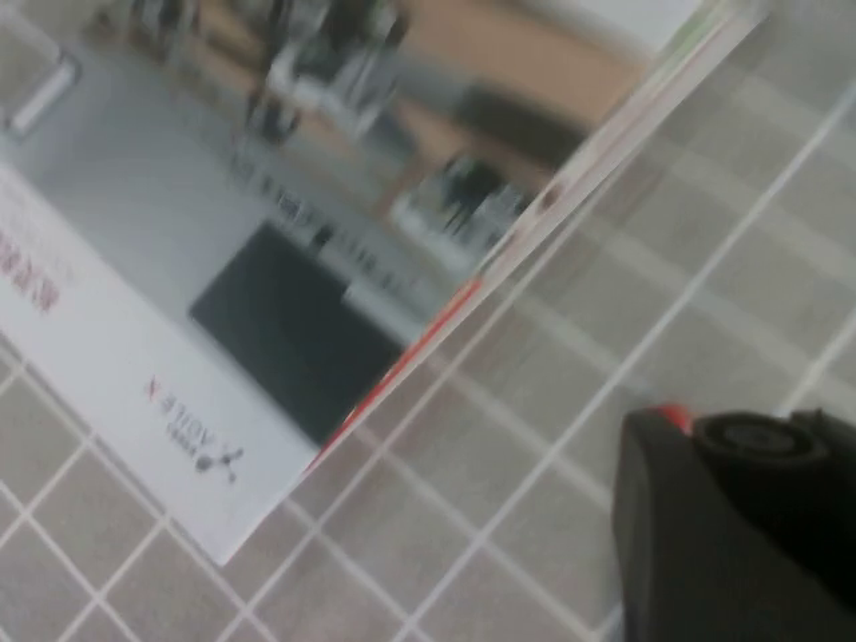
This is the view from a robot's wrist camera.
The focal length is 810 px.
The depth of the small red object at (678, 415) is 27 cm.
